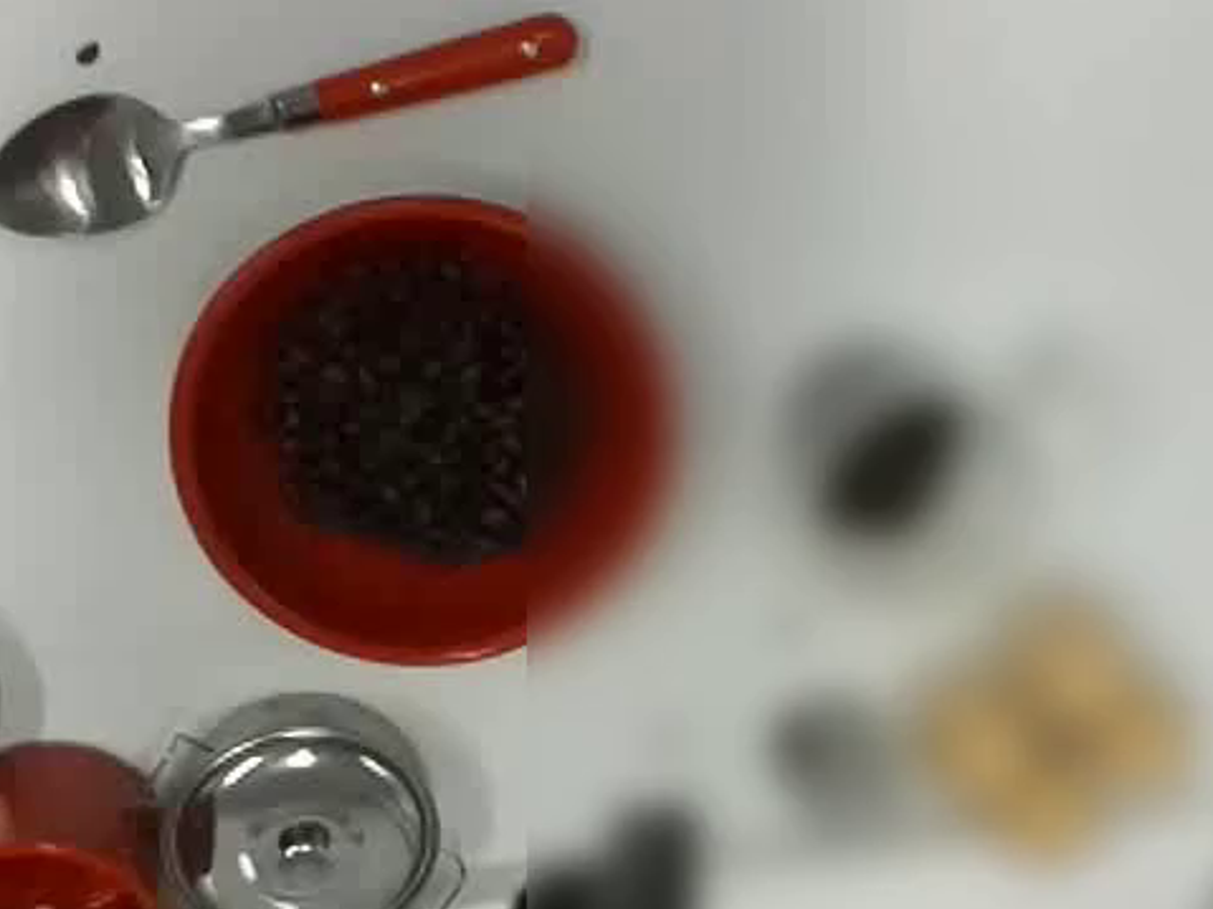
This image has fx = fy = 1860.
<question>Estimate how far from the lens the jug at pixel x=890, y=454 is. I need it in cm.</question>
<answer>71.4 centimeters.</answer>
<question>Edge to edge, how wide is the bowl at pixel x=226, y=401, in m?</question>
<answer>0.164 meters.</answer>
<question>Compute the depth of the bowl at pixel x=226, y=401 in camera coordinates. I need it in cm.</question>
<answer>62.6 centimeters.</answer>
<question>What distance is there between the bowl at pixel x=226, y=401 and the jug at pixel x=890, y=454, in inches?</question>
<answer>9.6 inches.</answer>
